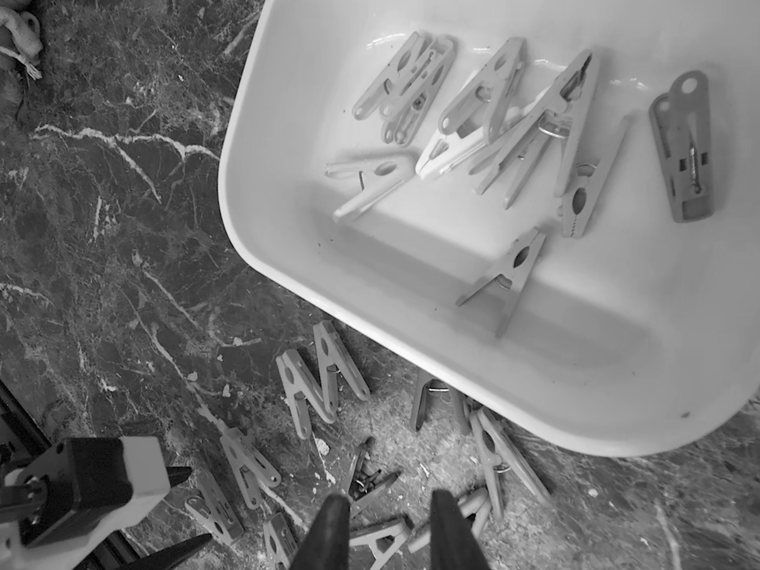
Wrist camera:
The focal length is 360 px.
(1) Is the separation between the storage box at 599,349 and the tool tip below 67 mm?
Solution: no
